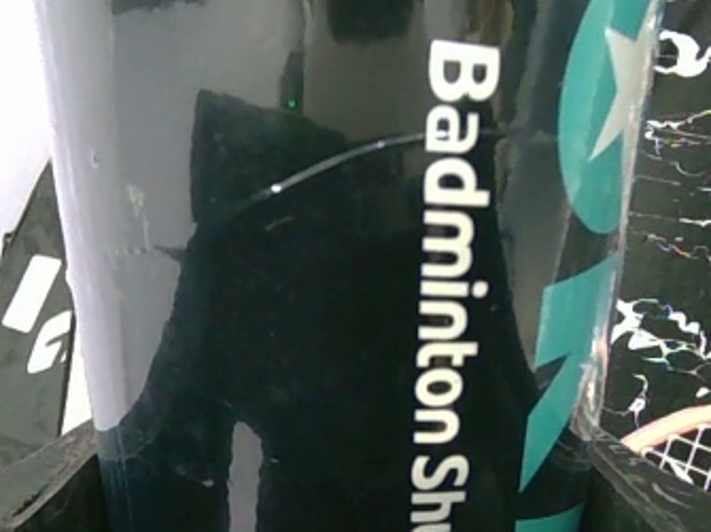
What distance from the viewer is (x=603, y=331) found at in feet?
0.317

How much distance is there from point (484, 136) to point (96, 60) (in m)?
0.037

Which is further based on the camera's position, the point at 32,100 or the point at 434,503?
the point at 32,100

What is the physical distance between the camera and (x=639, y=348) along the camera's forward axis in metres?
0.338

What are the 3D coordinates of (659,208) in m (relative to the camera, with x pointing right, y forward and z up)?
(0.130, 0.356, 0.024)

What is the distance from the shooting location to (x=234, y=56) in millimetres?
73

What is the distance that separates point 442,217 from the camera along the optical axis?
0.077 metres

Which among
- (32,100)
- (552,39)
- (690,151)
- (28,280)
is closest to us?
(552,39)

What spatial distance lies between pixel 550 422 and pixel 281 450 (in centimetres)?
3.1

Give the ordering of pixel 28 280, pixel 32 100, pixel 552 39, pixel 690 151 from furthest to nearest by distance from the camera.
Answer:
1. pixel 32 100
2. pixel 28 280
3. pixel 690 151
4. pixel 552 39

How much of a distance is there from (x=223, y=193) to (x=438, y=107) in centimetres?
2.1

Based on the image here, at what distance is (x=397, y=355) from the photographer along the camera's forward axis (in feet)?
0.266

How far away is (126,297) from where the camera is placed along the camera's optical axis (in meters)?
0.086

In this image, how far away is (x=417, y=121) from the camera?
74 mm

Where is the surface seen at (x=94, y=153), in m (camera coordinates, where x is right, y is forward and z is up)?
(-0.026, 0.083, 0.011)

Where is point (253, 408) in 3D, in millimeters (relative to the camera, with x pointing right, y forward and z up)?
(-10, 83, -14)

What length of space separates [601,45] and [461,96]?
1.6cm

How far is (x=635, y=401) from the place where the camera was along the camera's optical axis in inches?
13.02

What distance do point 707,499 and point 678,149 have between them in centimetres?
29.2

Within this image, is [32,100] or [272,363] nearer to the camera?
[272,363]

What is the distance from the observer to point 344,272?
7.8 centimetres

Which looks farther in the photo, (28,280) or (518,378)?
(28,280)
